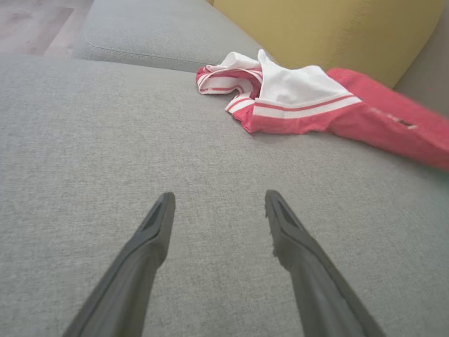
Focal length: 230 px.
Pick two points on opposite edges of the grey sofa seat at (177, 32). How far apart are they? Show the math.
True size ≈ 49.4 cm
Opposite edges: (84, 22), (256, 42)
Apparent size = √((256 − 84)² + (42 − 22)²) = 173 px
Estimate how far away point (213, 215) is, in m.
0.172
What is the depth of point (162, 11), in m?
0.665
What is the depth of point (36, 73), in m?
0.257
